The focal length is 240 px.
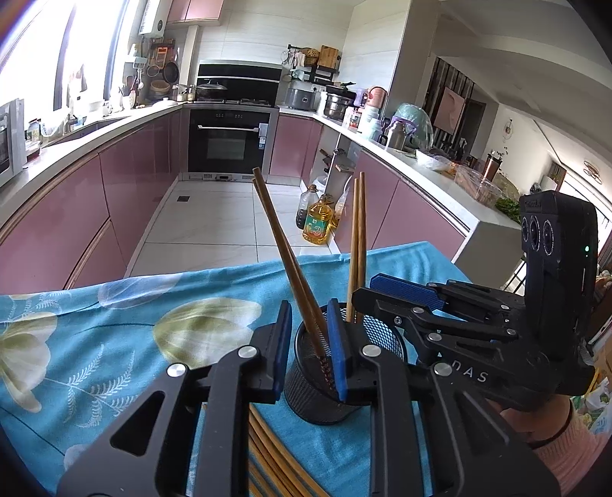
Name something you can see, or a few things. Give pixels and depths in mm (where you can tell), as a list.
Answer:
- oil bottle (317, 224): 1621 mm
- black mesh cup (306, 397)
- blue flowered cloth (114, 344)

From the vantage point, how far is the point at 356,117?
1598 mm

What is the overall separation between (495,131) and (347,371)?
5237mm

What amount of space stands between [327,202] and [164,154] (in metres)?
1.350

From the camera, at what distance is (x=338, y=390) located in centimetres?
7.2

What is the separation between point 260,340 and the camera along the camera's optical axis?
0.291ft

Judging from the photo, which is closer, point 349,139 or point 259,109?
point 349,139

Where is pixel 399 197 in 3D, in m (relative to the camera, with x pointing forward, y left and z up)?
(0.926, -0.381, 0.209)

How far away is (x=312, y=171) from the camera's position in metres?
2.112

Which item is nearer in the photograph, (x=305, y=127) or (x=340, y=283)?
(x=340, y=283)

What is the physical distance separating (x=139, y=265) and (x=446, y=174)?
1.749 m

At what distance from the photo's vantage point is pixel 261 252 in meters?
1.524

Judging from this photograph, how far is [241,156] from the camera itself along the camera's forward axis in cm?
212.7

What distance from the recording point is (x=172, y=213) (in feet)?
5.364

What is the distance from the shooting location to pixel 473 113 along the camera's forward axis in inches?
115.78

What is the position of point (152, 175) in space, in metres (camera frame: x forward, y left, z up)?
(1.325, 1.089, 0.498)

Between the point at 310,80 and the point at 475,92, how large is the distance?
308.4 centimetres

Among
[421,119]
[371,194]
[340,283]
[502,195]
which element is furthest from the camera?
[421,119]
